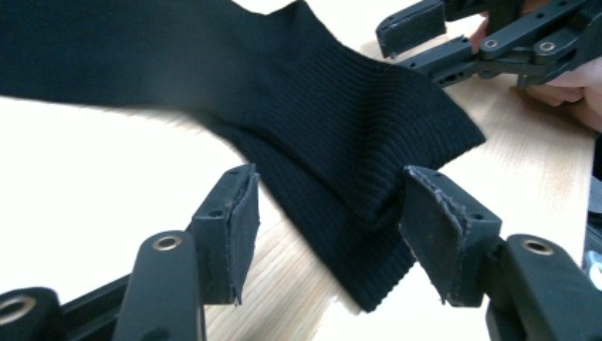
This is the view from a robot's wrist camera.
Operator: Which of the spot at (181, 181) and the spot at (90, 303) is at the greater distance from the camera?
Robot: the spot at (181, 181)
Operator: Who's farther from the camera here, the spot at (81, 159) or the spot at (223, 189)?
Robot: the spot at (81, 159)
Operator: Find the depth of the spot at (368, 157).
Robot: ~0.126 m
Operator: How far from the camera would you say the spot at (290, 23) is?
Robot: ~0.179 m
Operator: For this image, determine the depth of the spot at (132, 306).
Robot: ~0.047 m
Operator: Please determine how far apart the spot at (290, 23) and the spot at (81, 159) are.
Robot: ~0.129 m
